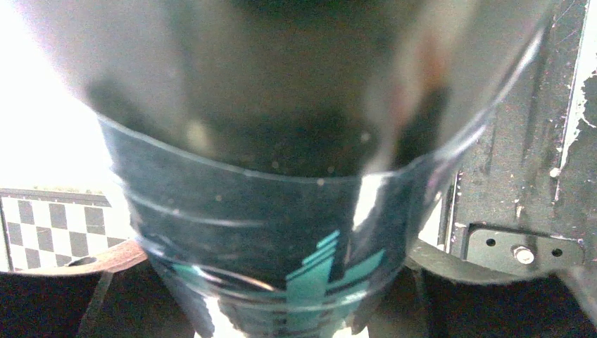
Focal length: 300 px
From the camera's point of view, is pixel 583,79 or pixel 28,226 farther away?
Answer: pixel 28,226
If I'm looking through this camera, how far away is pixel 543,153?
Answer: ~212 millimeters
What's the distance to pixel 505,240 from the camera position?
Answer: ~223 millimeters
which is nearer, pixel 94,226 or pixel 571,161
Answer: pixel 571,161
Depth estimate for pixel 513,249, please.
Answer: ~222 millimeters
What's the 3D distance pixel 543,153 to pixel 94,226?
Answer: ~461 millimeters
